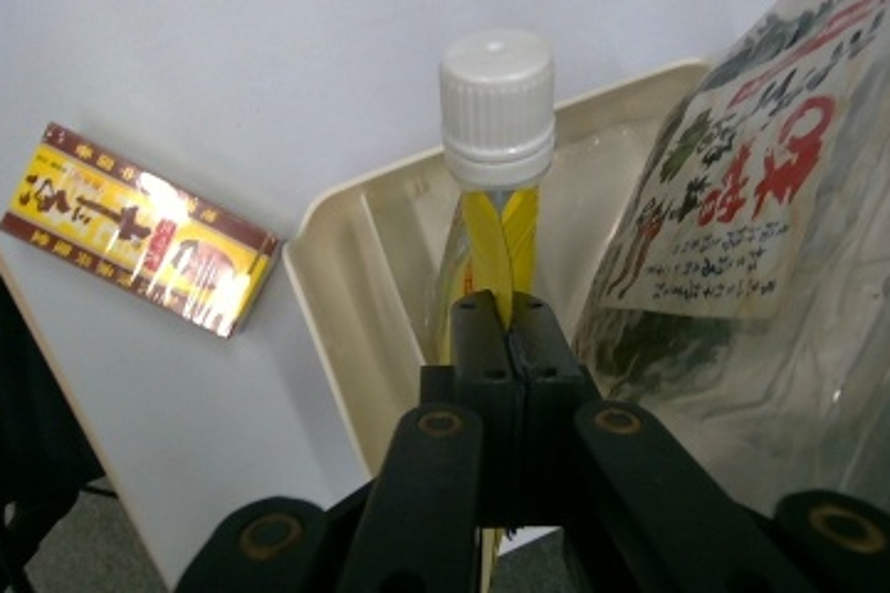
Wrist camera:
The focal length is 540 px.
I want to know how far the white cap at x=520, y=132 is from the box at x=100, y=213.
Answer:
Estimated: 9.9in.
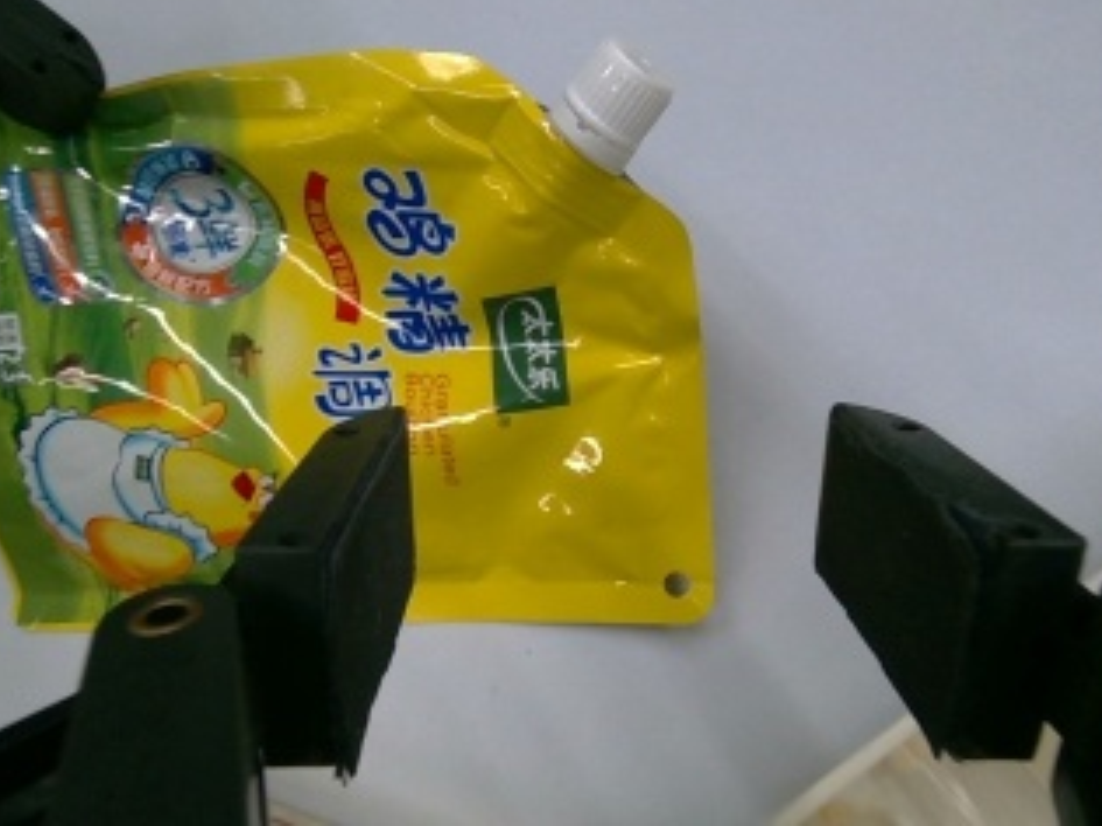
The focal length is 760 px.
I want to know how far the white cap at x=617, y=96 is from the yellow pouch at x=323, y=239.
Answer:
Estimated: 3.1in.
